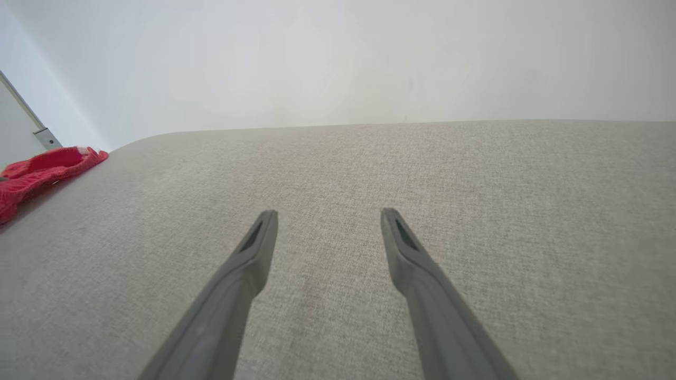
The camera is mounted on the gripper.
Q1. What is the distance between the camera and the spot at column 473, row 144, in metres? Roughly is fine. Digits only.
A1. 0.21

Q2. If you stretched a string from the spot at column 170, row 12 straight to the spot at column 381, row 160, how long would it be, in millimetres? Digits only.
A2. 626

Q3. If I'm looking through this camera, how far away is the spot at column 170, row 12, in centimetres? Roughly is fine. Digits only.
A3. 53

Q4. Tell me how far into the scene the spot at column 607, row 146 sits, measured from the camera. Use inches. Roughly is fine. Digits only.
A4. 7

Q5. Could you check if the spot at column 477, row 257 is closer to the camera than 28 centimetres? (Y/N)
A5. Y

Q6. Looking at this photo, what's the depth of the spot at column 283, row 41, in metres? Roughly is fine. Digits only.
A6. 0.48

